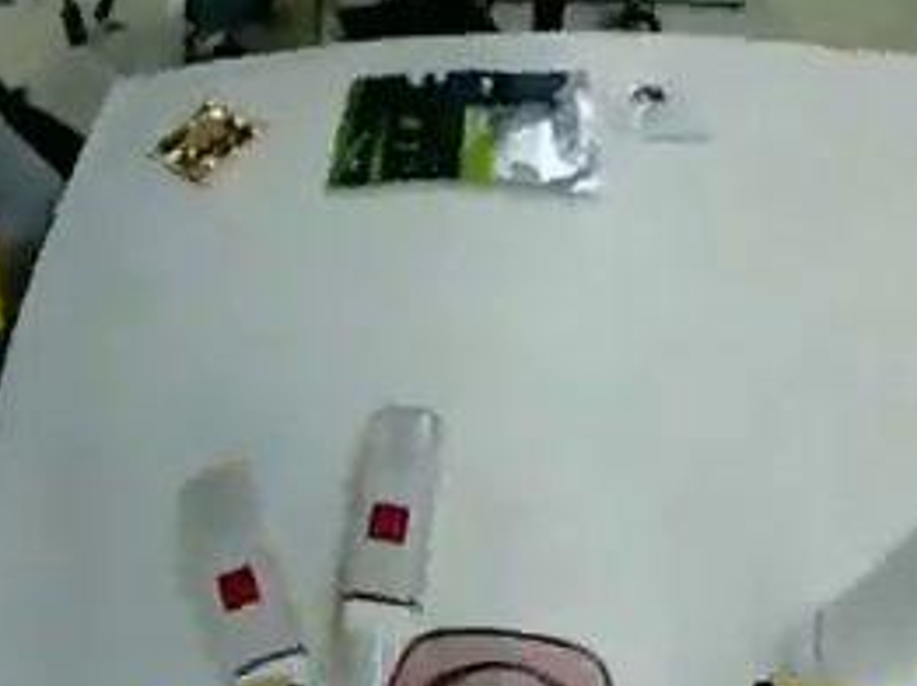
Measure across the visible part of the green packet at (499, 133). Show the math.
Physical size ~ 15.8 cm
Opposite edges: (337, 133), (593, 133)
Size in the image = 593 - 337 = 256 px
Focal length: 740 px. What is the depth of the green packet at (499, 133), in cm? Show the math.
Depth = focal length * physical size / size in the image = 740 * 15.8 / 256 = 45.7 cm
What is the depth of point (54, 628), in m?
0.259
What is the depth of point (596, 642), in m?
0.275
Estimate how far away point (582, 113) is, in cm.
44.9
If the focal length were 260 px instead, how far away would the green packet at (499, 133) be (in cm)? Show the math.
Depth = focal length * physical size / size in the image = 260 * 15.8 / 256 = 16.0 cm
